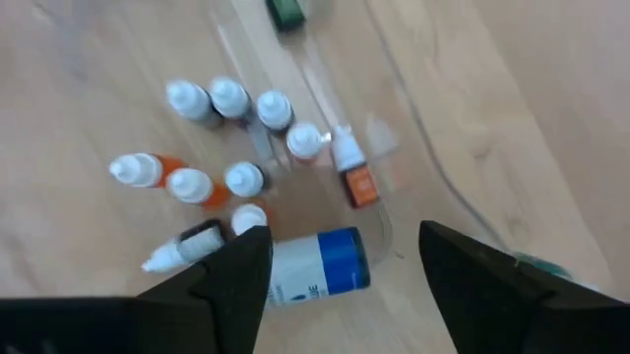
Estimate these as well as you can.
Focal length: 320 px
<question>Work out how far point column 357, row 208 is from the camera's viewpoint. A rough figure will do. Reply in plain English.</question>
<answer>It's 20 cm away.</answer>
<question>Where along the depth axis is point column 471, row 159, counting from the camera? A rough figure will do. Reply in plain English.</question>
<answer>Somewhere near 21 cm.</answer>
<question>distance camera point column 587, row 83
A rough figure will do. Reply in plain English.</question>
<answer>Roughly 21 cm.</answer>
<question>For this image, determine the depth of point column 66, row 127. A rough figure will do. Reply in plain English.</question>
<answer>Roughly 20 cm.</answer>
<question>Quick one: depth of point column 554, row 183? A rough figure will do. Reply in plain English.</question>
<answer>Approximately 21 cm.</answer>
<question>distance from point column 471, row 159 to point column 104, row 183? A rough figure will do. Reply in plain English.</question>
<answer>roughly 23 cm</answer>
